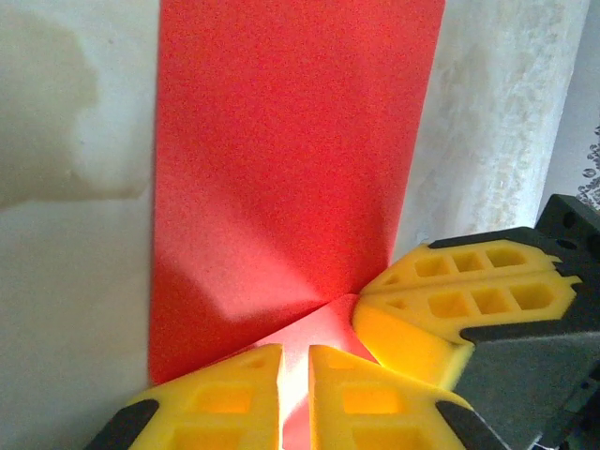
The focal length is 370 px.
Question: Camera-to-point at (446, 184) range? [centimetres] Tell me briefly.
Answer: I'd say 17.8 cm.

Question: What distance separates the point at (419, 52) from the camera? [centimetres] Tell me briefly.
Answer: That's 12.3 cm.

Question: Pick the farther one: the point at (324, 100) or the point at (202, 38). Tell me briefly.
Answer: The point at (324, 100).

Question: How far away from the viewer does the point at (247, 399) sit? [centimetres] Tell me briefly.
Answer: That's 6.9 cm.

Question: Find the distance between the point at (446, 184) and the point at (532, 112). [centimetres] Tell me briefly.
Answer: Approximately 19.8 cm.

